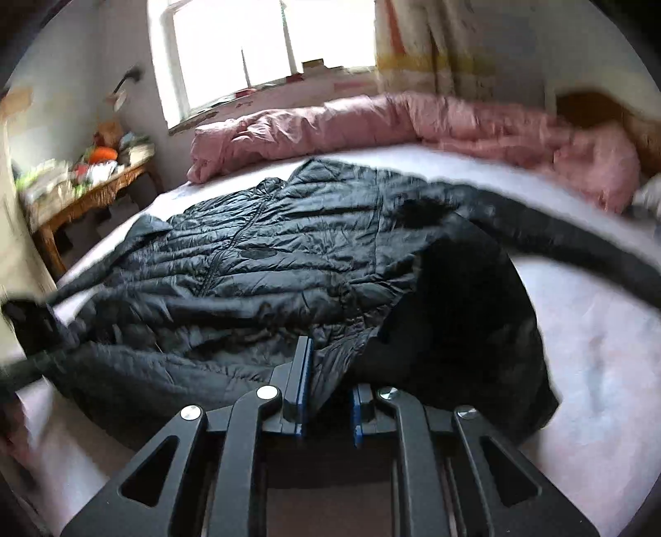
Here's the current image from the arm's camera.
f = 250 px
Report the point-to-point distance between point column 371, row 416 and the jacket at column 269, row 248.
roughly 26.4 centimeters

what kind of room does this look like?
a bedroom with a window

Please report the distance between the lens and the jacket at column 269, row 248.
roughly 30.8 centimeters

What distance separates point column 499, row 174 from the camera?
roughly 47.2 centimeters

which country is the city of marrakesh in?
marrakesh is in morocco.

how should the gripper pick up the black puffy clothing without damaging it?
pinch a fold of the fabric gently and lift slowly so the thin material doesn't snag or tear.

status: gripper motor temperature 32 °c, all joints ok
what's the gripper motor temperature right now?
the gripper motor is at 32 °c.

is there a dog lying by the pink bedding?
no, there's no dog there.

